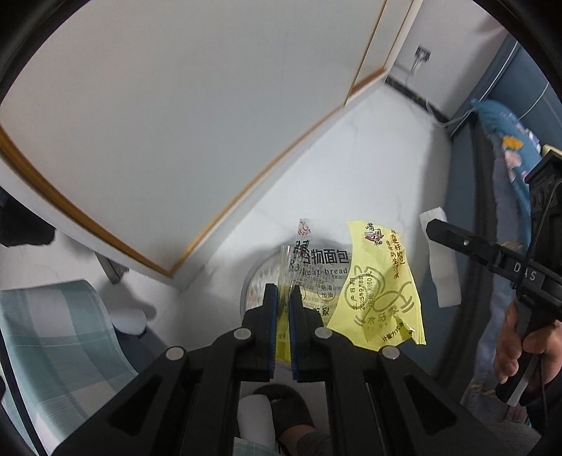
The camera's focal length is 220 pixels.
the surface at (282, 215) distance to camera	594 millimetres
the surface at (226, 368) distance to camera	56 millimetres
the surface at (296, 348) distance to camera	71 millimetres
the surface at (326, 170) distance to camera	664 millimetres
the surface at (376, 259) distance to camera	135 millimetres
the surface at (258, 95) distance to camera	262 millimetres
